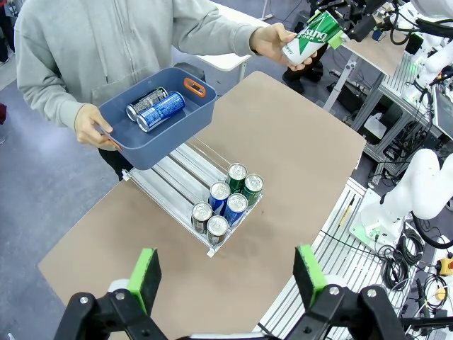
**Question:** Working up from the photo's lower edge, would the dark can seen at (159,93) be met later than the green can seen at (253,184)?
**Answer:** yes

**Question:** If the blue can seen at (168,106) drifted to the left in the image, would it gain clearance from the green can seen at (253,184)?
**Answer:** yes

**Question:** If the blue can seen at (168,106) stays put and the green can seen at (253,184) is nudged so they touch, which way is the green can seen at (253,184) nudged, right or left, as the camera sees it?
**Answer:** left

